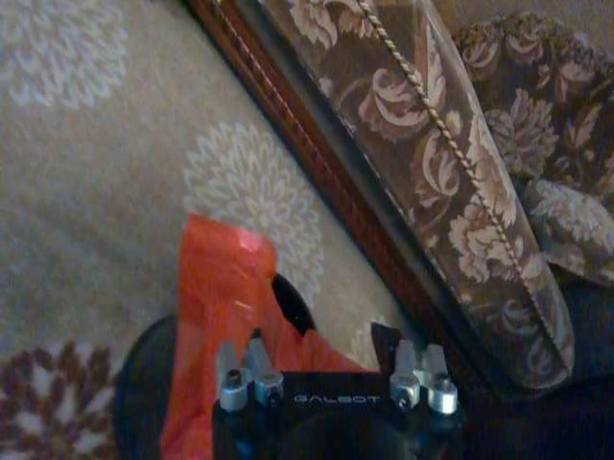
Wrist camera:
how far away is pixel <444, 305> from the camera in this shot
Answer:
102.3 cm
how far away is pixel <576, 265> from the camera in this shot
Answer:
102.9 cm
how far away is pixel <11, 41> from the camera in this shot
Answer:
53.2 cm
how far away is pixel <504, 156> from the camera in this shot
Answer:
124.0 cm
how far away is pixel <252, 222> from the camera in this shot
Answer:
79.5 cm
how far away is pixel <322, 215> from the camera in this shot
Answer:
100.7 cm
